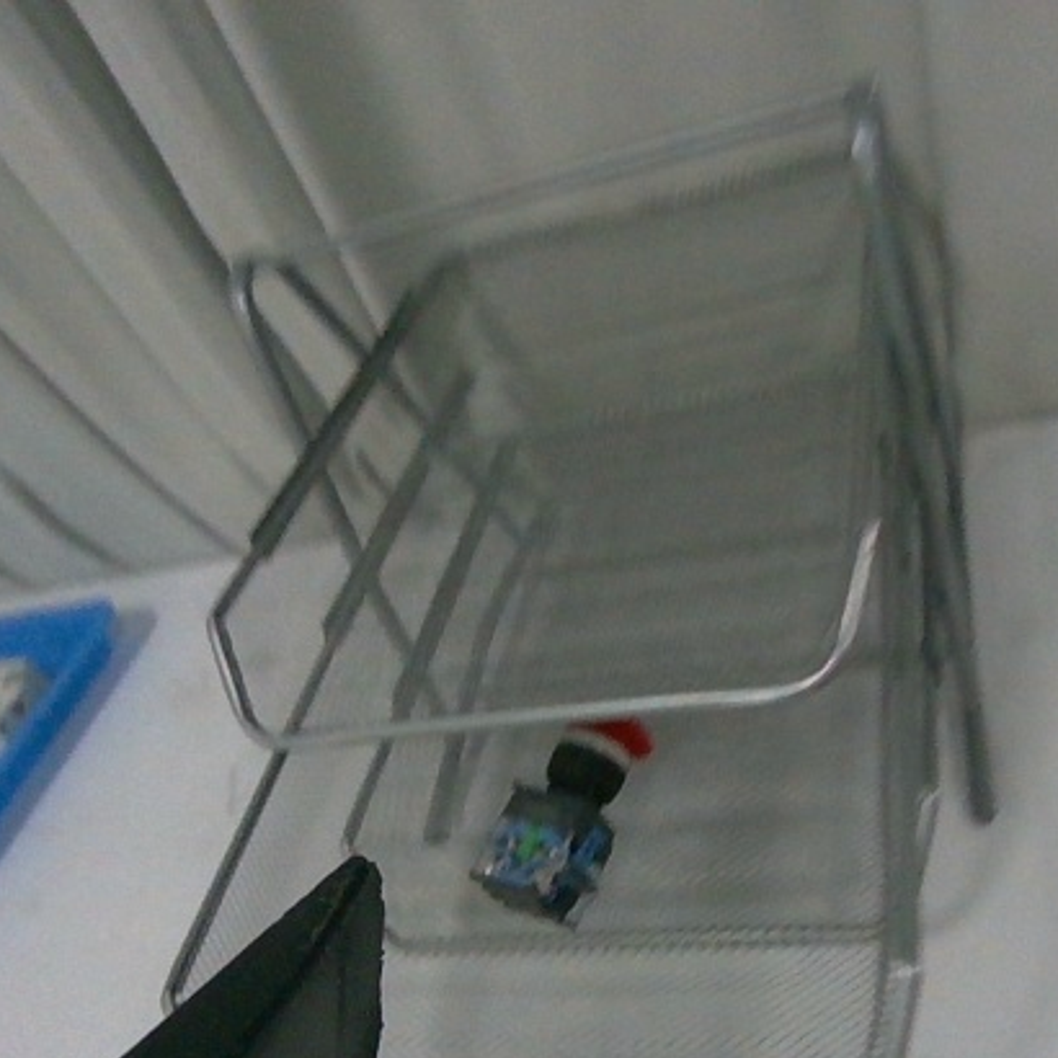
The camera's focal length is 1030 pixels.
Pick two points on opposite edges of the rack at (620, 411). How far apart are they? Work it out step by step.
Real size ≈ 32.3 cm
Edges: (217, 603), (970, 632)
Size in pixels = √((970 - 217)² + (632 - 603)²) = 754 px
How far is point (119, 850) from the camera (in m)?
0.619
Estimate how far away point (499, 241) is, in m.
0.525
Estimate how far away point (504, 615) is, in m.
0.645
